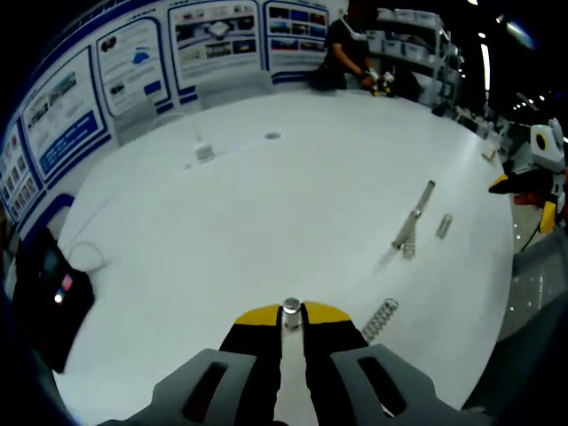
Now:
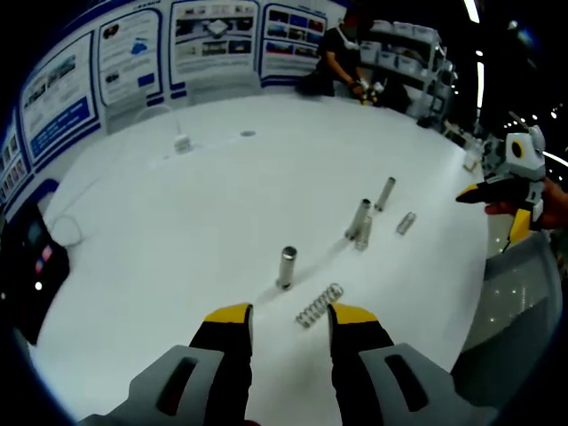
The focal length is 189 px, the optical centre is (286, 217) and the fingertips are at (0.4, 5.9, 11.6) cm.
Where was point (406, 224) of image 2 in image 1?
[444, 227]
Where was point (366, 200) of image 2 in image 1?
[415, 209]
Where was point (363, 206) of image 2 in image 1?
[412, 216]
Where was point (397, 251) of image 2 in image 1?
[439, 256]
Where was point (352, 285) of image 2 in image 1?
[402, 296]
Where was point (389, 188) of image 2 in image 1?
[428, 192]
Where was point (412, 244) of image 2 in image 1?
[452, 247]
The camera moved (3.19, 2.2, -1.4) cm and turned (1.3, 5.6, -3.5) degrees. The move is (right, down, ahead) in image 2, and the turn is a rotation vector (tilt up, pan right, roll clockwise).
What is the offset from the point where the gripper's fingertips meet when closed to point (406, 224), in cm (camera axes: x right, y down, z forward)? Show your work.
Match in image 1: (444, 227)
Lens distortion: too large to triangulate
Estimated depth ≈ 24.1 cm
Right of the camera ≈ 17.7 cm
Down from the camera ≈ 1.1 cm
Offset = (right, down, depth) − fingertips = (17.7, 1.1, 24.1) − (0.4, 5.9, 11.6) = (17.3, -4.8, 12.5) cm
Would closing now pinch that exact spot? no
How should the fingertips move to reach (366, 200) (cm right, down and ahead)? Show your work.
Match in image 1: (415, 209)
Lens distortion: too large to triangulate
Estimated depth ≈ 19.3 cm
Right of the camera ≈ 8.6 cm
Down from the camera ≈ -1.9 cm
Offset = (right, down, depth) − fingertips = (8.6, -1.9, 19.3) − (0.4, 5.9, 11.6) = (8.2, -7.8, 7.7) cm
Would closing now pinch that exact spot? no
